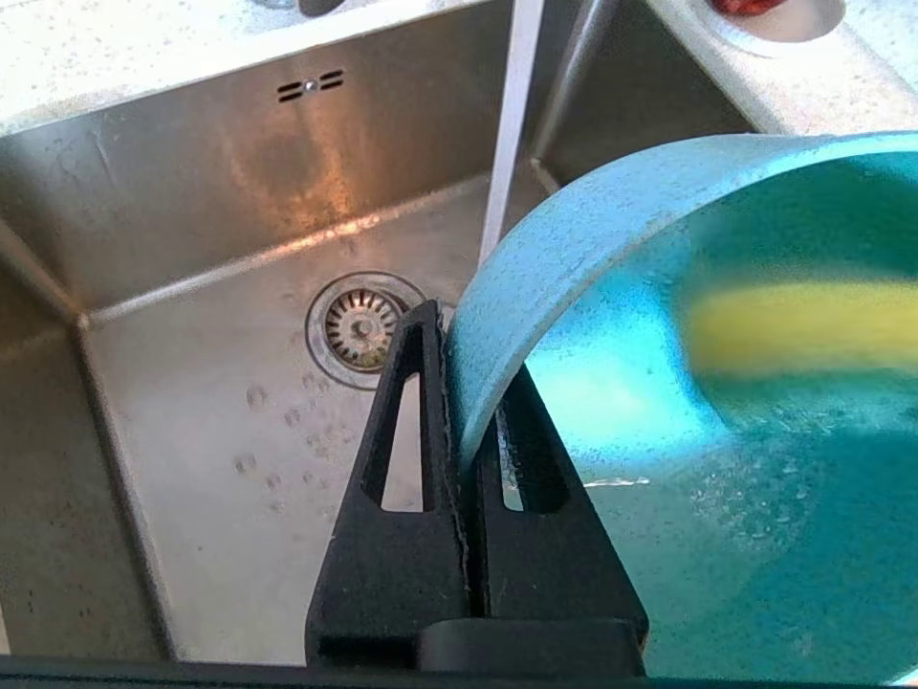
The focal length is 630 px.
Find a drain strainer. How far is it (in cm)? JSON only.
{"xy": [357, 309], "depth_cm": 57.7}
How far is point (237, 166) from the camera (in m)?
0.489
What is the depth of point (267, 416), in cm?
53.2
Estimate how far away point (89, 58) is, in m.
0.397
